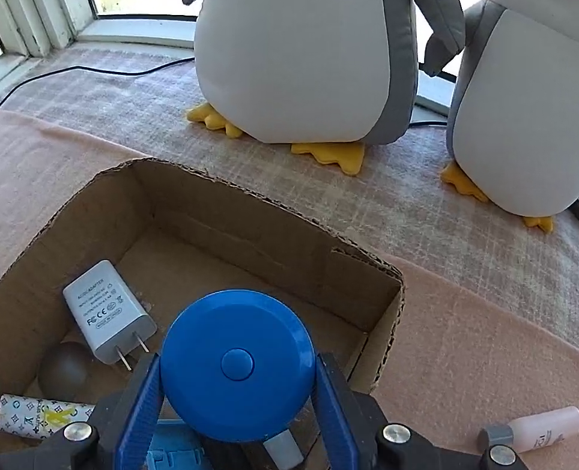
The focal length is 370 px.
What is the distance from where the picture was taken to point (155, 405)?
0.306 feet

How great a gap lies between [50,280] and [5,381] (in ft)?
0.22

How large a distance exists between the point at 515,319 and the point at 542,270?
5.8 centimetres

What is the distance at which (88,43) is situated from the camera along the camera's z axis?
0.43 metres

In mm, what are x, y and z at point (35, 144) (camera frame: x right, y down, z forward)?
(-248, -97, 298)

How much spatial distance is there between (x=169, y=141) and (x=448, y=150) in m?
0.23

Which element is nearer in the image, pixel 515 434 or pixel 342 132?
pixel 515 434

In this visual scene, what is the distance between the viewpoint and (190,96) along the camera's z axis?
0.34 metres

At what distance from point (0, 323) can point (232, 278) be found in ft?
0.44

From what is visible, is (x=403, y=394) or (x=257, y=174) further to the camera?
(x=257, y=174)

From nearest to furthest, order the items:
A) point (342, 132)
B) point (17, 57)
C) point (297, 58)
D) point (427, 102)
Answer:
1. point (297, 58)
2. point (342, 132)
3. point (427, 102)
4. point (17, 57)

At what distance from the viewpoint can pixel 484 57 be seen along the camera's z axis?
198 mm

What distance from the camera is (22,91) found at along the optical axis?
0.37 metres

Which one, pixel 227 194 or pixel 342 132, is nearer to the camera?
pixel 227 194

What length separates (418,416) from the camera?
174 millimetres

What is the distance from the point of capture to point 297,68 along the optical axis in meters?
0.23

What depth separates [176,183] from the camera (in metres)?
0.19

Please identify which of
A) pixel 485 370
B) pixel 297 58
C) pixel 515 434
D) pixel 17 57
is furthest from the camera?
pixel 17 57

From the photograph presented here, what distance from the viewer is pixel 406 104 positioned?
9.83 inches

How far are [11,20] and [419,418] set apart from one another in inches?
25.67

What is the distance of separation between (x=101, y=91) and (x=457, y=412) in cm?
43.1

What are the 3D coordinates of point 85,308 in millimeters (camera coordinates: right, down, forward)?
(-106, 38, 170)

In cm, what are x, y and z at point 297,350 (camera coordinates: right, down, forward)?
(0.3, 3.4, 10.7)
